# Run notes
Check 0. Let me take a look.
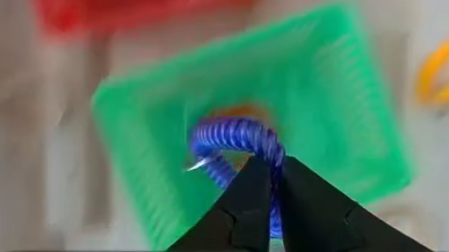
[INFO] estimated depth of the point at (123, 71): 26 centimetres
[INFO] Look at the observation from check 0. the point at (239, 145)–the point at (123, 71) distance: 17 centimetres
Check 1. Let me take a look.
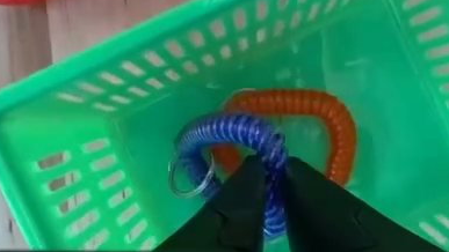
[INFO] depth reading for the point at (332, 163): 14 centimetres
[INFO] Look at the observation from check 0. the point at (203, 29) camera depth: 26 centimetres
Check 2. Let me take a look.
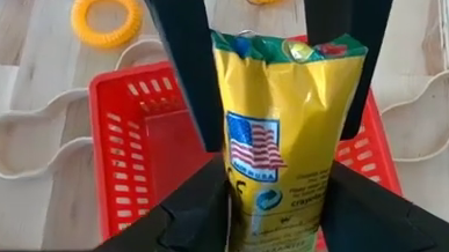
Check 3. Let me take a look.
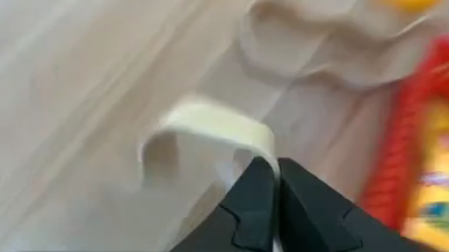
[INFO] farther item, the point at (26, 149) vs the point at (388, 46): the point at (388, 46)
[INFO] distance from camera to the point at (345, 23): 24 centimetres
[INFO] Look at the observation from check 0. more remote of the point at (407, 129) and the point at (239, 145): the point at (407, 129)
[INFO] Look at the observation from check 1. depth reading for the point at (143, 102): 15 centimetres
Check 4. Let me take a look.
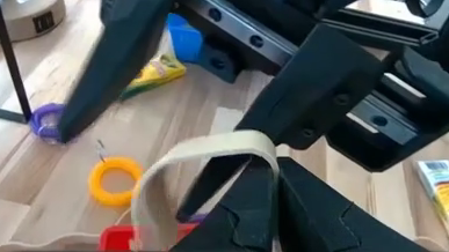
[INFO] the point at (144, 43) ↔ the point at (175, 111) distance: 30 centimetres
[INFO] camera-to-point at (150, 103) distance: 44 centimetres
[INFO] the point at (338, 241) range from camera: 6 centimetres
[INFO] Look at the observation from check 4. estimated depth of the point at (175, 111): 43 centimetres
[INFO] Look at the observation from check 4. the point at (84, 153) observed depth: 38 centimetres
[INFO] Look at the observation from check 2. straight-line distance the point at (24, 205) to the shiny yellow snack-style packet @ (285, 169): 23 centimetres
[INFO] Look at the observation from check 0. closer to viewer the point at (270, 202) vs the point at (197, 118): the point at (270, 202)
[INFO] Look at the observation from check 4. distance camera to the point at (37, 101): 42 centimetres
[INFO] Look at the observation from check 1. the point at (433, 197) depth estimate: 15 centimetres
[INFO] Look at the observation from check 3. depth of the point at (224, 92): 23 centimetres
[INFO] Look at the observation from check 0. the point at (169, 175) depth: 26 centimetres
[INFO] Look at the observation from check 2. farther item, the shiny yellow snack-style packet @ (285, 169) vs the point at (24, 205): the point at (24, 205)
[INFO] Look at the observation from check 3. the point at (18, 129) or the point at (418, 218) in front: the point at (418, 218)
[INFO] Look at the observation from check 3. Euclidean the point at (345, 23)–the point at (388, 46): 3 centimetres
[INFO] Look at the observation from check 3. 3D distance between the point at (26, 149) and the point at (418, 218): 21 centimetres
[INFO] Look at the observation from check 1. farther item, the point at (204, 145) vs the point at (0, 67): the point at (0, 67)
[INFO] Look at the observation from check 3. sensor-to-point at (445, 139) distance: 20 centimetres
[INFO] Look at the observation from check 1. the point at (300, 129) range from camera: 15 centimetres
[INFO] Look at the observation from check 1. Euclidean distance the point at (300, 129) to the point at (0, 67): 12 centimetres
